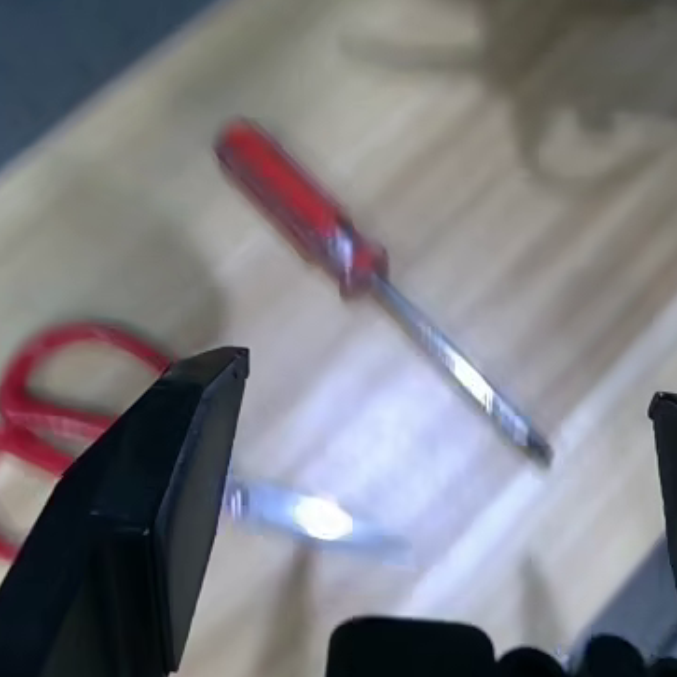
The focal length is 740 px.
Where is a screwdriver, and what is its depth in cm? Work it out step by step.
Location: (306, 215)
Endpoints: (224, 129), (546, 463)
Apparent span = √((546 − 224)² + (463 − 129)²) = 464 px
Actual span ≈ 18.5 cm
Distance = focal length × actual span / apparent span = 740 × 18.5 / 464 = 29.5 cm
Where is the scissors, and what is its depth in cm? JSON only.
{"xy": [28, 422], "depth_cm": 28.2}
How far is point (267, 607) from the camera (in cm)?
26.2
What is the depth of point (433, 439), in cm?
27.7
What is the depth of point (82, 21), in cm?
27.5
